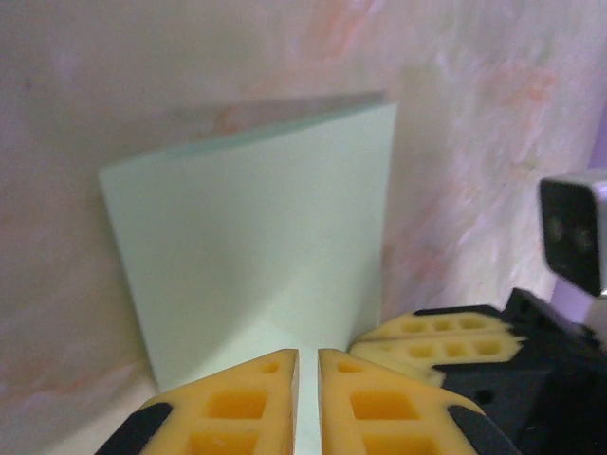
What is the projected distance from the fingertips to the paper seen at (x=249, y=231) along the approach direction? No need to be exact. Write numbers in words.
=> Two centimetres.
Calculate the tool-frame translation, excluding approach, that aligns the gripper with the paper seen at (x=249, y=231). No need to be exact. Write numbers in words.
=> Left: two centimetres, up: two centimetres.
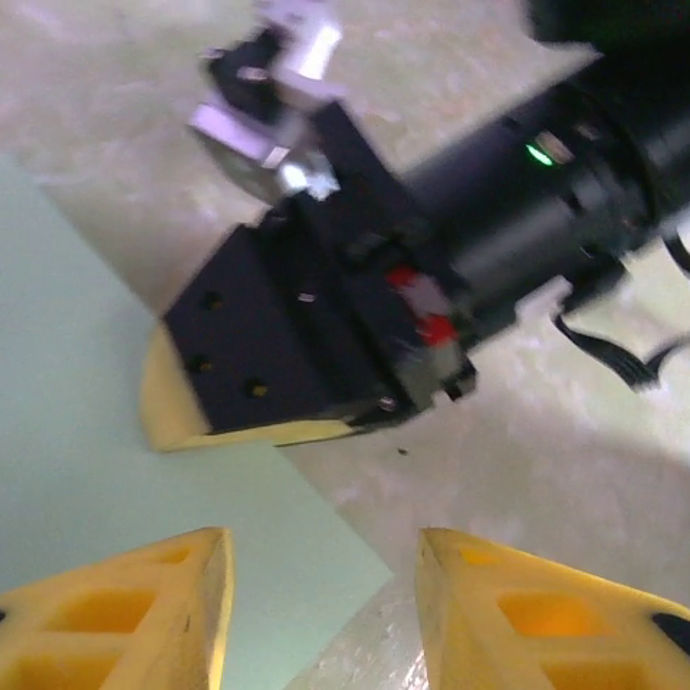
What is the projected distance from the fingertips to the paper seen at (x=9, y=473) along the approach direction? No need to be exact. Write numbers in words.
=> Six centimetres.
